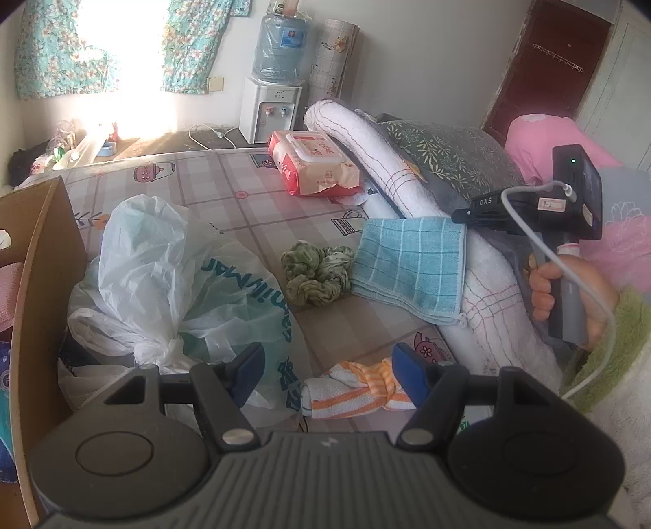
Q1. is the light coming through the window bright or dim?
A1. bright

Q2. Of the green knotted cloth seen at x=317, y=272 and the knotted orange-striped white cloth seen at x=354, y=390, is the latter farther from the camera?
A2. no

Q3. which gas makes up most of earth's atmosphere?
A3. nitrogen

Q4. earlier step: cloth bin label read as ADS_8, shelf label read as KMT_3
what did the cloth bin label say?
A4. ADS_8

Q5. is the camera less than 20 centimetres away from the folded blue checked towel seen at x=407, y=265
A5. no

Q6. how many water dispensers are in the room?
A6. there is one water dispenser.

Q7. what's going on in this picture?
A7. a black gripper faces a bed with small cloths, a plastic bag and a red packet on it, while a person's hand holds another black device on the right.

